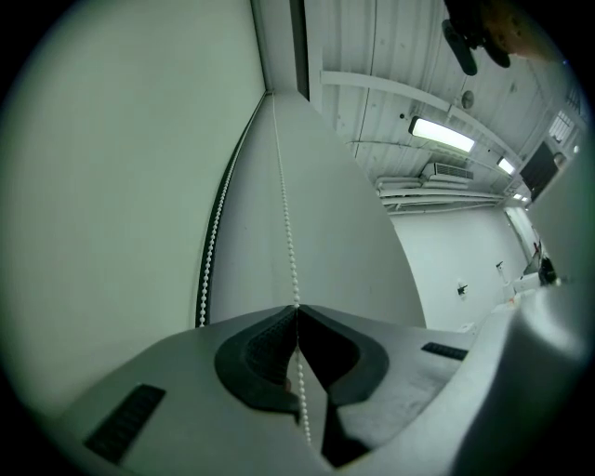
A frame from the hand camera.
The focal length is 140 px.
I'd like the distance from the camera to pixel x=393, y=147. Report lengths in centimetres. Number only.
142.7

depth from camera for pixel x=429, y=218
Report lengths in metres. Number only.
2.027

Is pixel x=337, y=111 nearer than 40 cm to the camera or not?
No.

